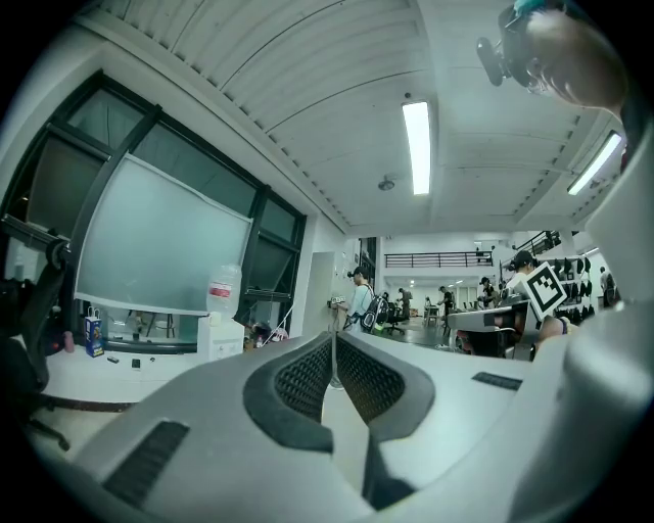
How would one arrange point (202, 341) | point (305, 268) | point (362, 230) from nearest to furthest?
1. point (202, 341)
2. point (305, 268)
3. point (362, 230)

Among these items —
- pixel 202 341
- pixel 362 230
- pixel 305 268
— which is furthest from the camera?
pixel 362 230

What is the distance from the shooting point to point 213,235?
1418 mm

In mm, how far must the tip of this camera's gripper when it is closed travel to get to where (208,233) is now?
1814

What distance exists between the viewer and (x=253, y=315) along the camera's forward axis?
2237 millimetres

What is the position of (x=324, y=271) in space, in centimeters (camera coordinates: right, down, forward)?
(-5.9, 17.1, 226.5)

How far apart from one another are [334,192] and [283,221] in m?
0.98

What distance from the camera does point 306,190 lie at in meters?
2.22

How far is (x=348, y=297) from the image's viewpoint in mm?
2602

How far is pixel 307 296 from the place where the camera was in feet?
7.51

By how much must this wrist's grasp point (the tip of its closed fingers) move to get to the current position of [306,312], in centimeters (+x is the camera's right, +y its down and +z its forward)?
(-34.1, 73.1, 211.4)

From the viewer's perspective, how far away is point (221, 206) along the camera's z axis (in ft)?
4.80

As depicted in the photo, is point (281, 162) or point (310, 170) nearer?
point (281, 162)

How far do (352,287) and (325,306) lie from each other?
31.32 inches

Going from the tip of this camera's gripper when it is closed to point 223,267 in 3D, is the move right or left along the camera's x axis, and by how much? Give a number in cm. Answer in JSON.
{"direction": "left", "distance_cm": 81.6}

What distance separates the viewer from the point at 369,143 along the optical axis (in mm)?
1477

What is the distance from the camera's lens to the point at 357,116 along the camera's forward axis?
1.19 meters

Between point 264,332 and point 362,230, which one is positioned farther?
point 362,230

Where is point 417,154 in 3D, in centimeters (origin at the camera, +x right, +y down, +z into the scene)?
(83.3, -98.5, 116.9)

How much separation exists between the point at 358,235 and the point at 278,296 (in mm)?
2213

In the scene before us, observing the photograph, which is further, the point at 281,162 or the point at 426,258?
the point at 426,258

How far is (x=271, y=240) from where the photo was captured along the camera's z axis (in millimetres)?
2038

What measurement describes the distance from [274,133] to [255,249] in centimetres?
146.7

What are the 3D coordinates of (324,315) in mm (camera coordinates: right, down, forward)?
(-55, 773, 2075)

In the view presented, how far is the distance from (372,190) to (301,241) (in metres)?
1.43

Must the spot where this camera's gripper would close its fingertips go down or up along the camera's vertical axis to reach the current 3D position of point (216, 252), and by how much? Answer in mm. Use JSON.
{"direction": "up", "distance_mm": 127}

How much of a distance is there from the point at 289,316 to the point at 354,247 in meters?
2.63
